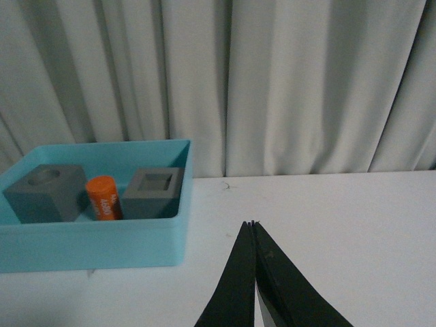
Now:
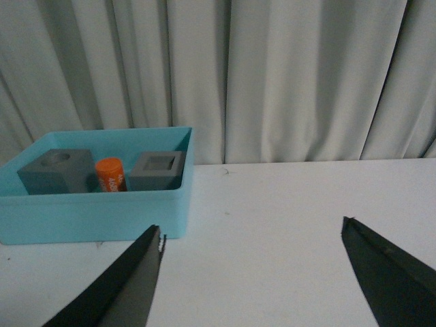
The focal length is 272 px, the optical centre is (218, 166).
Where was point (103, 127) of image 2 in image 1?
[95, 139]
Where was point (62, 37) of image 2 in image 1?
[49, 44]
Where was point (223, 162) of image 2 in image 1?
[224, 175]
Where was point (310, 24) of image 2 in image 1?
[319, 31]
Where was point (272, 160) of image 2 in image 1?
[275, 173]
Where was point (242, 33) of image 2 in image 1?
[245, 40]
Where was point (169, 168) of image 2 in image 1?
[165, 188]
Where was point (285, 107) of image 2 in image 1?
[290, 118]
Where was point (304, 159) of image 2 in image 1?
[310, 172]
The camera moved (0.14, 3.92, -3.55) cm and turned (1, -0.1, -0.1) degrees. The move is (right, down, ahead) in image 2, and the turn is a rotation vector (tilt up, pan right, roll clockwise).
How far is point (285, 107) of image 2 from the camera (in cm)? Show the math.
Match in image 1: (290, 118)
Lens distortion: small
Corrected for the turn = (290, 118) rotated by (-1, 0.1, 0.1) degrees = (290, 123)
Shift in y = 123 - 107 = 16 px
Pixels from centre = 123 - 166 = -43 px
Depth = (focal length · move down - pixels from centre · move ahead) / shift = (272 · 3.92 - (-43) · (-3.55)) / 16 = (1066.24 - 152.65) / 16 = 913.59 / 16 = 57.1 cm
